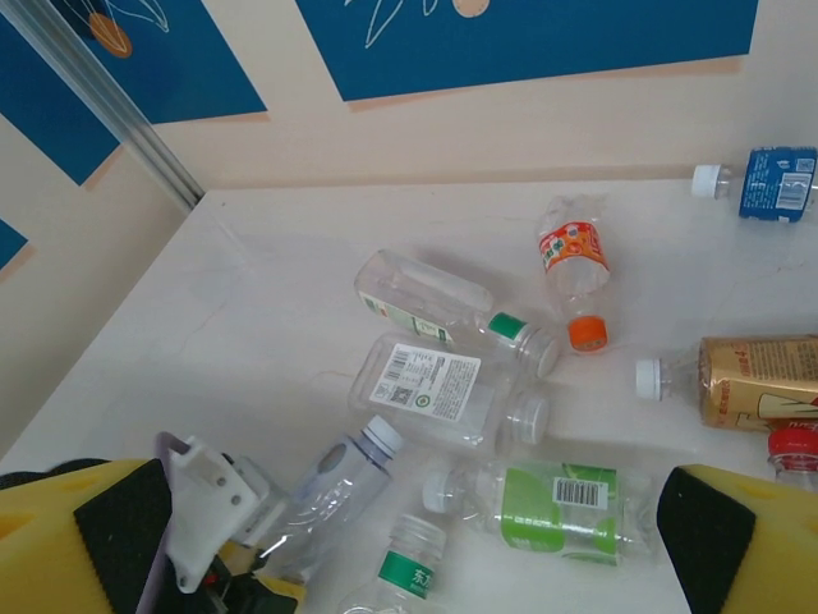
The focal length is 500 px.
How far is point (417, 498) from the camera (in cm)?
41.7
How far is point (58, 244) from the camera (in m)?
0.718
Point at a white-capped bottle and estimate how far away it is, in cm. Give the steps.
Pixel: (578, 512)
Endpoints: (534, 551), (546, 462)
Size in the image = sqrt((546 - 534)^2 + (551 - 462)^2) = 90 px
True size ≈ 5.8 cm
Depth = focal length * true size / size in the image = 500 * 5.8 / 90 = 32.2 cm
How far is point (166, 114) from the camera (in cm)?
75.2
